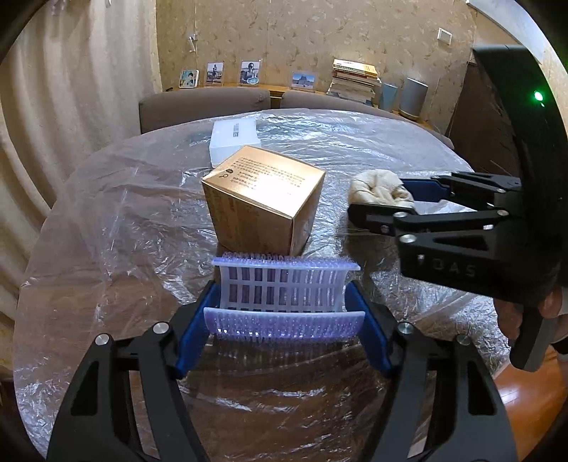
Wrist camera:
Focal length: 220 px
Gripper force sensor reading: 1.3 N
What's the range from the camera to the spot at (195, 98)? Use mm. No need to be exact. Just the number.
978
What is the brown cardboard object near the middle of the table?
A box.
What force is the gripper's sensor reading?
The gripper's force sensor reads 1.3 N.
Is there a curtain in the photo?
Yes, on the left.
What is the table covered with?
The table is covered with a shiny, wrinkled clear plastic sheet.
